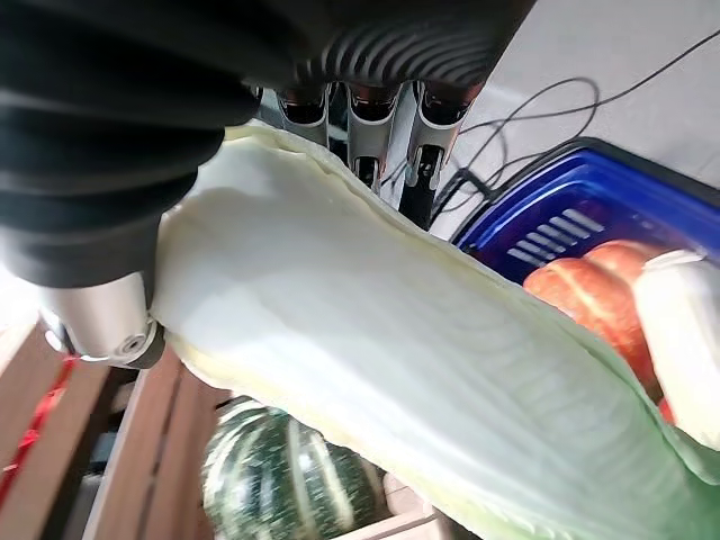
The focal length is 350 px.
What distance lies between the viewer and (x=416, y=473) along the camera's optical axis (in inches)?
4.04

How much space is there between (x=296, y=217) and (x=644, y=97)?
951mm

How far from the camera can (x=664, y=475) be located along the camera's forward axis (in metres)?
0.115

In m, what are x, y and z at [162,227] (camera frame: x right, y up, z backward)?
(-0.047, 0.015, -0.093)

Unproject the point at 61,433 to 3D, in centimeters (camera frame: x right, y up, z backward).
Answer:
(-35.6, -18.6, -45.3)

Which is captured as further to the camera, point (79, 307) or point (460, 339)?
point (460, 339)

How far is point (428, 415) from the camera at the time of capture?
97mm

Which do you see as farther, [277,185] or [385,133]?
[385,133]

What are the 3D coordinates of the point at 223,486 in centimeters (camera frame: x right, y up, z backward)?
(-10.9, -18.4, -33.0)

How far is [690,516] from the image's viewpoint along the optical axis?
0.373 feet

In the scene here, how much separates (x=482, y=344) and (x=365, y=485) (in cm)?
26.3

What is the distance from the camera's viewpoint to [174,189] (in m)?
0.067

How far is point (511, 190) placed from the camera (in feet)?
1.432

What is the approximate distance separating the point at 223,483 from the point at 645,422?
0.330 m

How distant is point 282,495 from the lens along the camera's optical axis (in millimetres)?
315

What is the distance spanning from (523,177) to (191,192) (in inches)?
17.76

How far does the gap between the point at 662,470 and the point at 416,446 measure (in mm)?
88

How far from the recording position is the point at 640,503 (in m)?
0.112

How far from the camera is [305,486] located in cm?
31.5

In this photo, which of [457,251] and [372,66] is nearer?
[372,66]

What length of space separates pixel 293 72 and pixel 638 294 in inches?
14.86

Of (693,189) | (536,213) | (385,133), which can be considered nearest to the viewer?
(385,133)

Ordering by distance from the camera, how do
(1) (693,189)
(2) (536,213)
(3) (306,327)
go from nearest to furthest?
(3) (306,327)
(1) (693,189)
(2) (536,213)
